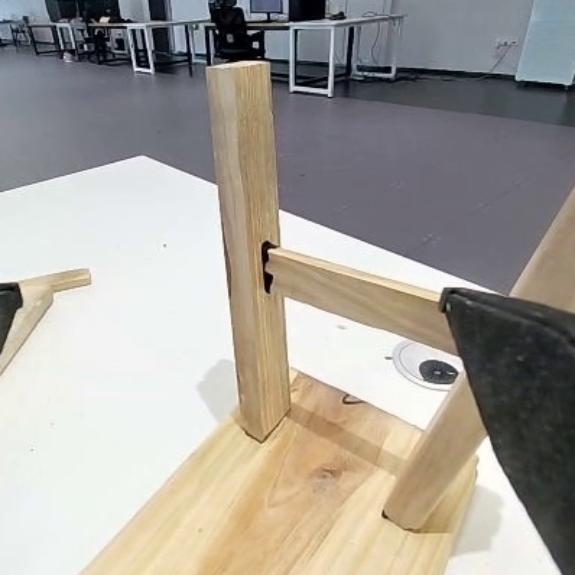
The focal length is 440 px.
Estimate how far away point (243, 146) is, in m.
0.22
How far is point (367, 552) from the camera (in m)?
0.21
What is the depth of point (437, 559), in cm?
21.1
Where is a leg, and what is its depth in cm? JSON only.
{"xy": [240, 85], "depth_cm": 20.9}
